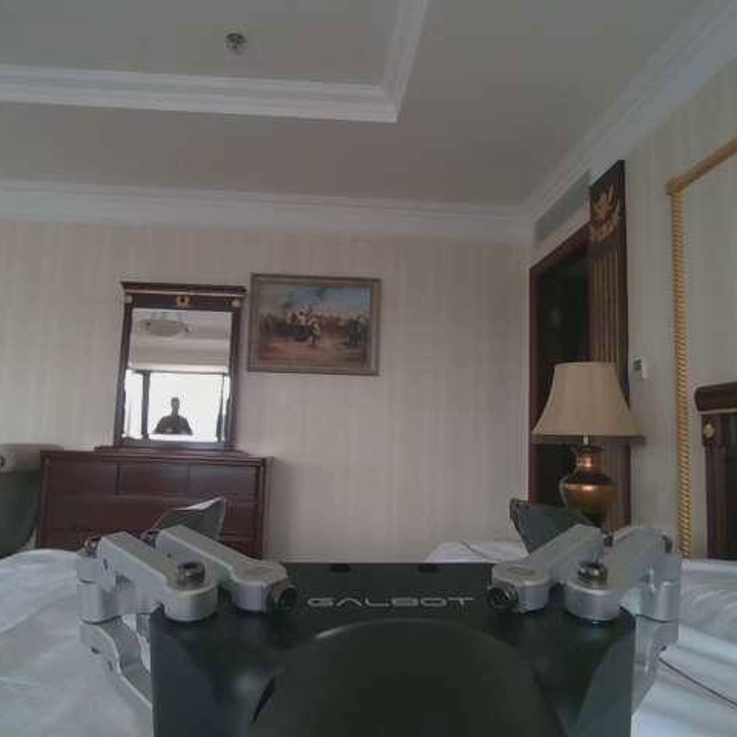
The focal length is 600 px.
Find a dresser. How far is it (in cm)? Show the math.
Position in the image: (106, 490)
Edge pixels: (41, 496), (264, 505)
Span in pixels = √((264 - 41)² + (505 - 496)²) = 223 px
Actual span ≈ 113.0 cm
Distance = focal length × actual span / span in pixels = 600 × 113.0 / 223 = 304.0 cm
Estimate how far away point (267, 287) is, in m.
3.704
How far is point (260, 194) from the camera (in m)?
3.684
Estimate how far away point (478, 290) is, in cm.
377.2
